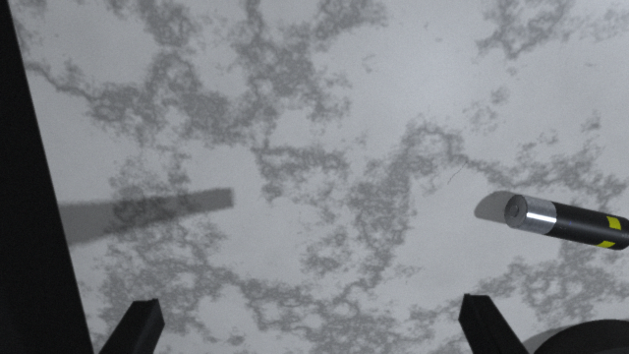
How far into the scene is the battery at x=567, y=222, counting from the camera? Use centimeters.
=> 21.9 cm
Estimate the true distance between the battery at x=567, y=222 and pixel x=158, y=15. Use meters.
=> 0.248 m
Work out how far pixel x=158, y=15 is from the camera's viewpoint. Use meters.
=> 0.185 m
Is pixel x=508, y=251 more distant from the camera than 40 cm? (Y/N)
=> N
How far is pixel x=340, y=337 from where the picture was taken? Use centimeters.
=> 29.3 cm
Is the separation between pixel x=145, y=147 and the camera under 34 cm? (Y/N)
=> Y
